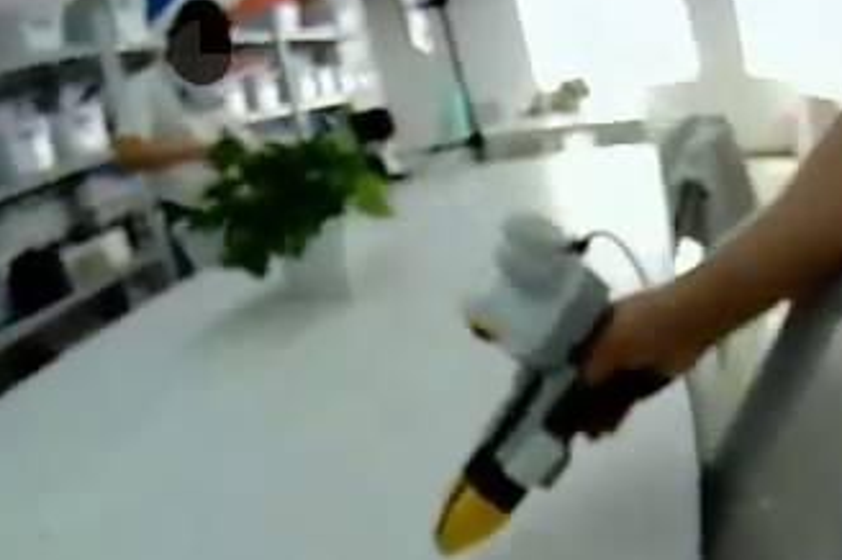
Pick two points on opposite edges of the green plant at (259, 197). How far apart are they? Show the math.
Physical span ≈ 31.5 cm
Edge pixels: (196, 227), (361, 150)
Span in pixels = √((361 − 196)² + (227 − 150)²) = 182 px
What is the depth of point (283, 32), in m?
3.26
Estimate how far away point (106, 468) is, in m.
0.59
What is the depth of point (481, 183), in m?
1.59
